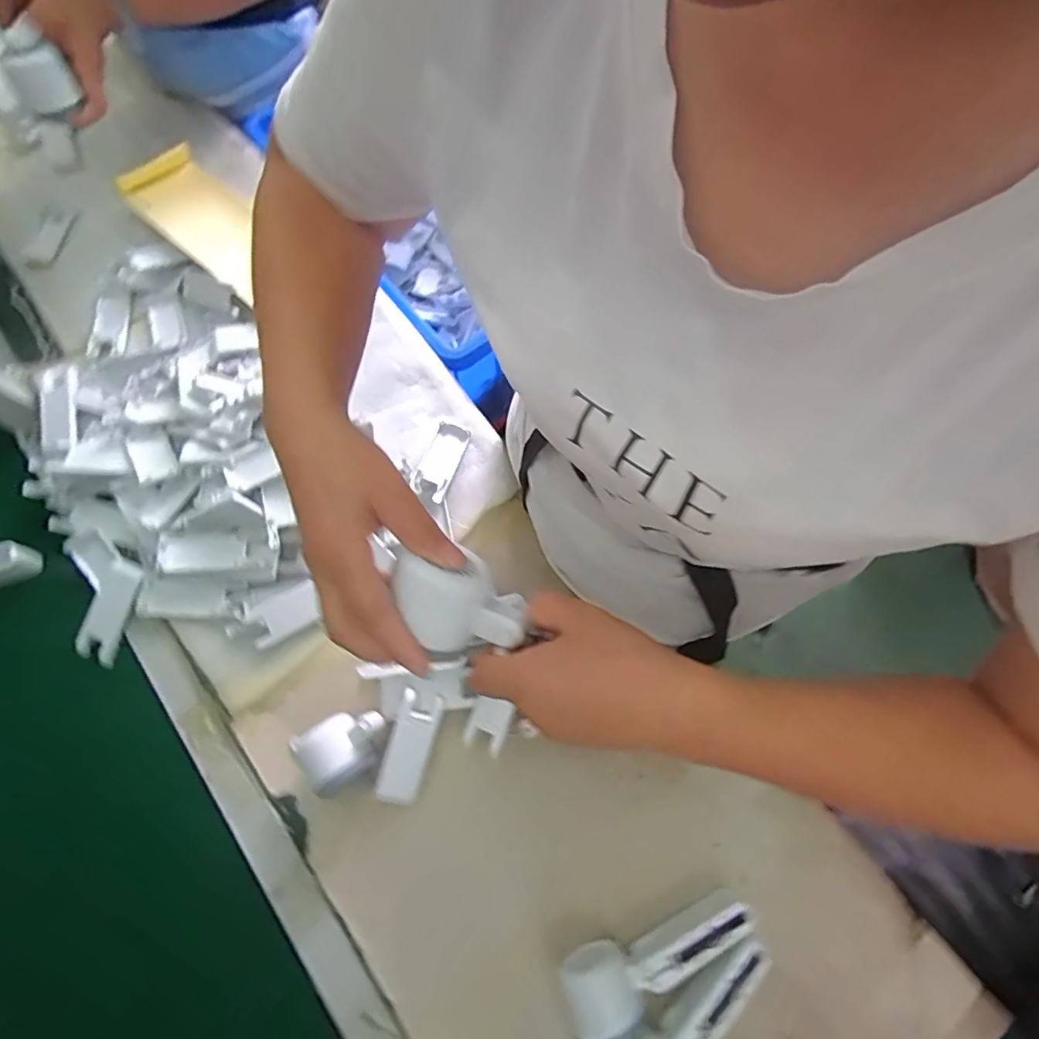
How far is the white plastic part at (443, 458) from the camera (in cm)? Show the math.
Endpoints: (455, 425), (422, 499)
True span ~ 9.3 cm
Span in pixels = sqrt((455 - 422)**2 + (499 - 425)**2) = 81 px
Focal length ~ 540 px
Depth = focal length * true span / span in pixels = 540 * 9.3 / 81 = 62.0 cm
